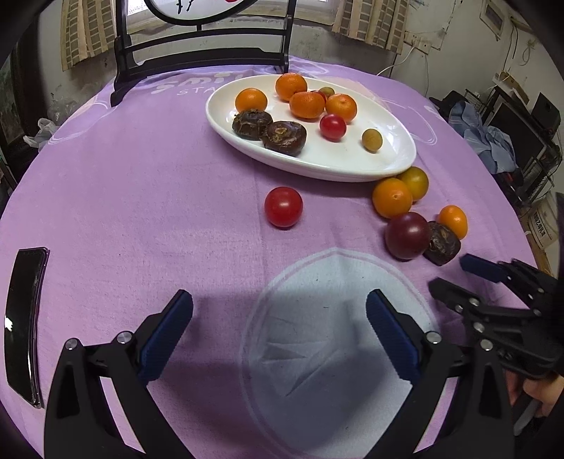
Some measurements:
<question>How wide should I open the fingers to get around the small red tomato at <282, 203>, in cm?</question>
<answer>Roughly 2.7 cm.</answer>
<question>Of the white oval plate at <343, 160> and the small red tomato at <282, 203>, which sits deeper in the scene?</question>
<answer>The white oval plate.</answer>
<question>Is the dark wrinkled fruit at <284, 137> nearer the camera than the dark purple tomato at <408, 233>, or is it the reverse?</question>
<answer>The dark purple tomato.</answer>
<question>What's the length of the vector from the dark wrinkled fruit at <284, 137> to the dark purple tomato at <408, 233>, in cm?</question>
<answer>Roughly 13.2 cm.</answer>
